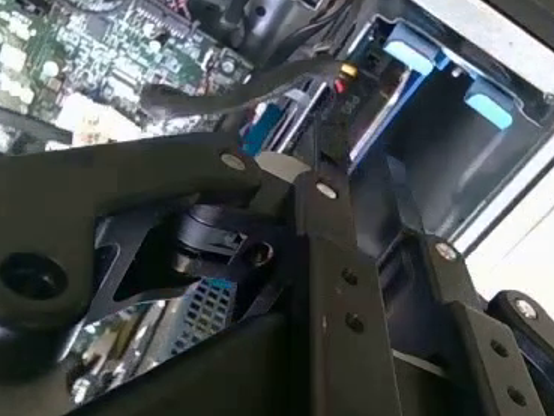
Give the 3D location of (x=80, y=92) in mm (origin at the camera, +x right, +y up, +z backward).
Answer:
(-114, 68, -357)

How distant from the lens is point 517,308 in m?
0.110

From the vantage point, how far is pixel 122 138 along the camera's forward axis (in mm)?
363

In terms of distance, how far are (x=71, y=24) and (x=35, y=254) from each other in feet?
0.978

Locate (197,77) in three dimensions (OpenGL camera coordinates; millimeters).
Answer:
(-45, 75, -342)

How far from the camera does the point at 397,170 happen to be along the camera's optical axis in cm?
14.7

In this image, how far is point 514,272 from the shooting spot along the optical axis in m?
0.404

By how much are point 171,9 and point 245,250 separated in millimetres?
244

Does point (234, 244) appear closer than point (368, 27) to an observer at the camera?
Yes

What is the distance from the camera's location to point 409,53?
180 millimetres

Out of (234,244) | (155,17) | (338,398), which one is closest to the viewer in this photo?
(338,398)

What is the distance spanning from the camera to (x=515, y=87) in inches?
7.30

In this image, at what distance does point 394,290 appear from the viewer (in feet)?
0.391

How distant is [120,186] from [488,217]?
14.4 centimetres

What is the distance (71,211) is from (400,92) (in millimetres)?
146

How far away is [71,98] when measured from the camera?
1.158 ft

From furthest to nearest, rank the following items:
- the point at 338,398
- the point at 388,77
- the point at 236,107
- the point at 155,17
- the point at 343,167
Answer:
the point at 155,17, the point at 388,77, the point at 236,107, the point at 343,167, the point at 338,398

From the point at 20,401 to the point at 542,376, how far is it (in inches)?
3.25

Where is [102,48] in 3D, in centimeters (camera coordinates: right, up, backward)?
(-9.7, 9.0, -34.1)

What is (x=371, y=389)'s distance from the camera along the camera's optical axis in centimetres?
7.2

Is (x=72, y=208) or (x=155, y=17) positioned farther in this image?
(x=155, y=17)

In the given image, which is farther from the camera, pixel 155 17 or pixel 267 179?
pixel 155 17

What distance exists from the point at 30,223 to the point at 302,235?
41mm
